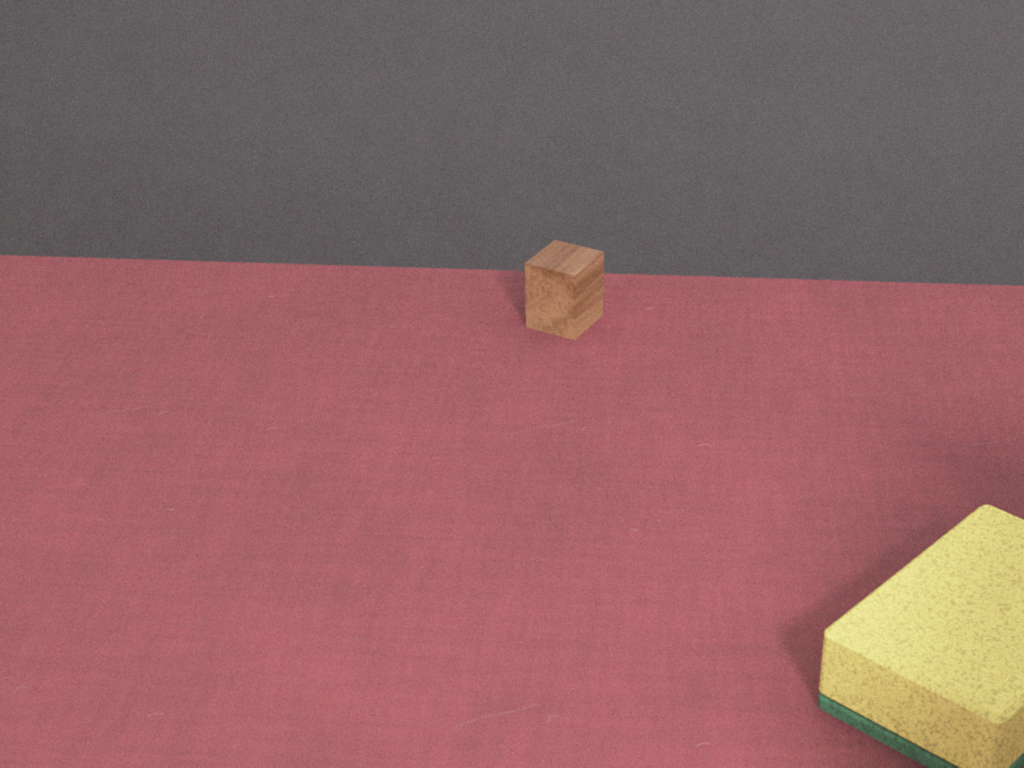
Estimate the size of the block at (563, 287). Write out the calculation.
Actual size: about 4.5 cm
Edges: (562, 336), (565, 243)
Size in the image = sqrt((565 - 562)^2 + (336 - 243)^2) = 93 px
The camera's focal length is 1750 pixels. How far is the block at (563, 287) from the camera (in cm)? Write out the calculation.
Depth = focal length * actual size / size in the image = 1750 * 4.5 / 93 = 84.7 cm
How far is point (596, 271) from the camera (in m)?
0.831
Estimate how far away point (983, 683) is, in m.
0.558
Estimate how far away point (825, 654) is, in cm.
58.6
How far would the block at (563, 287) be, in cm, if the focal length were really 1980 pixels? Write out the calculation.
Depth = focal length * actual size / size in the image = 1980 * 4.5 / 93 = 95.8 cm
